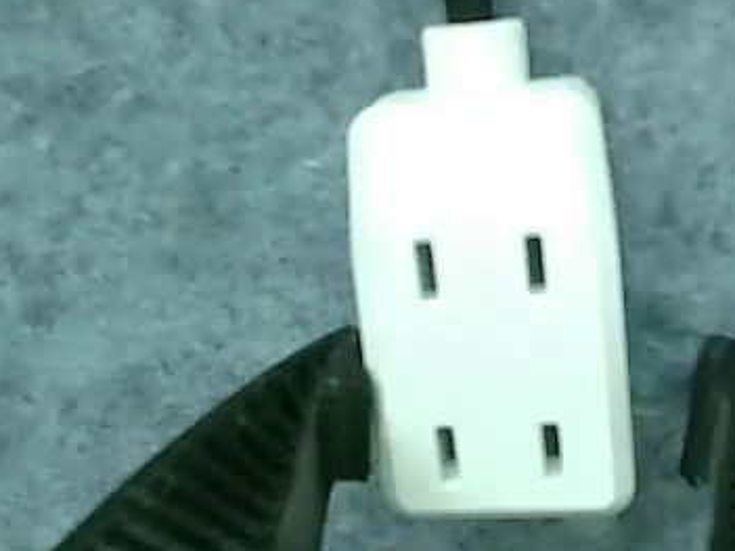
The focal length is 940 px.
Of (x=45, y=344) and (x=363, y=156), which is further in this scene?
(x=45, y=344)

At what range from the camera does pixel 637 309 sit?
120 millimetres

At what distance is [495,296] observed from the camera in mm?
104

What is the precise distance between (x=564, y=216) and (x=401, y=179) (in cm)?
1.8

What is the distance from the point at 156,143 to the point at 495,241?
0.054 meters

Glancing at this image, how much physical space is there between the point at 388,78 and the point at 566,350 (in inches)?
1.61

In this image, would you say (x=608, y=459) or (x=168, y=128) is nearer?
(x=608, y=459)

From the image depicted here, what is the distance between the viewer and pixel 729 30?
0.338 feet

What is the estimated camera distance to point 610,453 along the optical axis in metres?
0.107

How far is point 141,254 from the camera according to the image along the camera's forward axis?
13.9 cm

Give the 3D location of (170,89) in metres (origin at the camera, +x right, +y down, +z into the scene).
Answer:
(-0.026, -0.025, 0.127)

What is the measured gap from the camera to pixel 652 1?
4.11 inches

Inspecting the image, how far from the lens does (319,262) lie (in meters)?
0.131

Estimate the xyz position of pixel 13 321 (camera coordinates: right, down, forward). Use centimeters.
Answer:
(-5.3, 0.7, 15.1)

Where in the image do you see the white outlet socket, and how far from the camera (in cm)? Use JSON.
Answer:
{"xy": [493, 298], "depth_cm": 10.4}

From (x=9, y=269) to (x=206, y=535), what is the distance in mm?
70

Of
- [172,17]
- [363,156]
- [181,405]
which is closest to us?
[363,156]

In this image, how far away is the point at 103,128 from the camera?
133 millimetres
